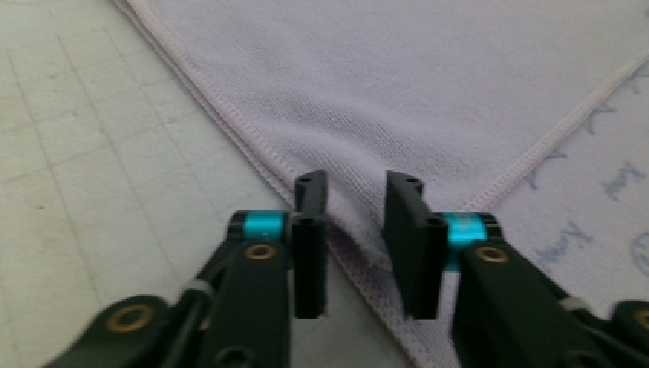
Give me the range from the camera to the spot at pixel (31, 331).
0.088m
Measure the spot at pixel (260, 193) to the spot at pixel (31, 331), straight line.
0.073m
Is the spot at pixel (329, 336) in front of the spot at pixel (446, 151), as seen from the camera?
Yep
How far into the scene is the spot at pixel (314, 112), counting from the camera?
0.142m
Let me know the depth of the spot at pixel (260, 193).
0.119m
